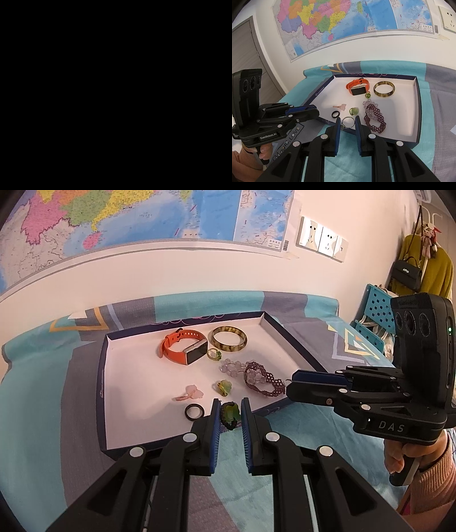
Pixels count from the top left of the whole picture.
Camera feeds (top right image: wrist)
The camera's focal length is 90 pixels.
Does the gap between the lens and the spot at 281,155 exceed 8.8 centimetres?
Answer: No
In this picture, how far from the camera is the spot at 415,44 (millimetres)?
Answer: 201 millimetres
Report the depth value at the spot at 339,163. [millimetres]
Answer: 127 millimetres
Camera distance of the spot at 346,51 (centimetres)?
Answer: 36.8 centimetres
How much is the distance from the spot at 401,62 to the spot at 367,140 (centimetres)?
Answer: 29.7 centimetres
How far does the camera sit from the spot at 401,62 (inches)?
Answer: 10.2 inches
